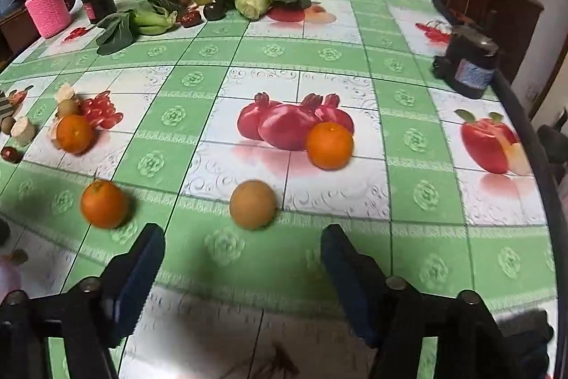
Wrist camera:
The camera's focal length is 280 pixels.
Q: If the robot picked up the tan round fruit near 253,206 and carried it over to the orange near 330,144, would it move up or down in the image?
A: up
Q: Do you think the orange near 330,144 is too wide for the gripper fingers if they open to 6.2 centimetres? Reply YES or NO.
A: NO
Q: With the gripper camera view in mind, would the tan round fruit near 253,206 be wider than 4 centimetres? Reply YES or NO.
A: NO
